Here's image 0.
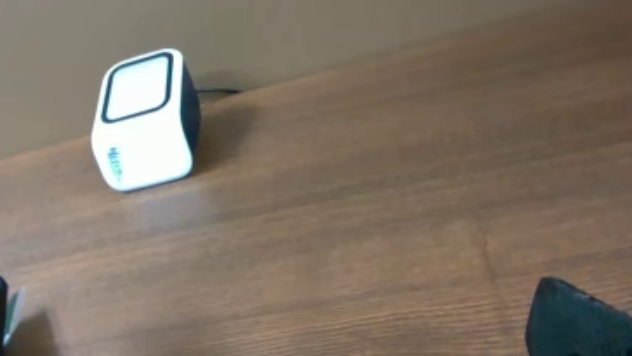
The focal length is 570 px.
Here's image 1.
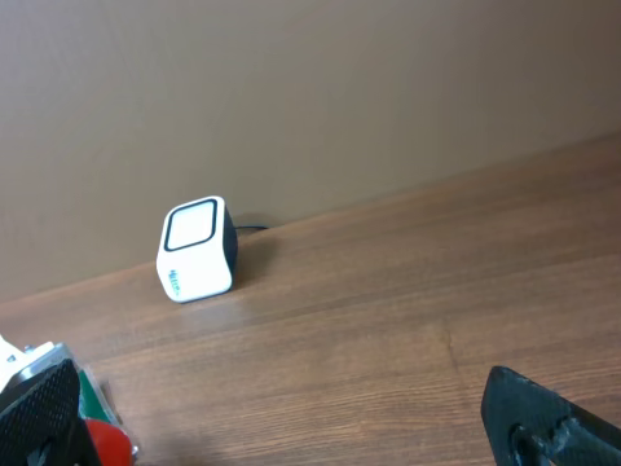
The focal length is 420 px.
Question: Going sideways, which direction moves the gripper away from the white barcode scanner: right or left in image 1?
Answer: right

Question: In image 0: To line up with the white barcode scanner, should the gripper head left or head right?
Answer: left

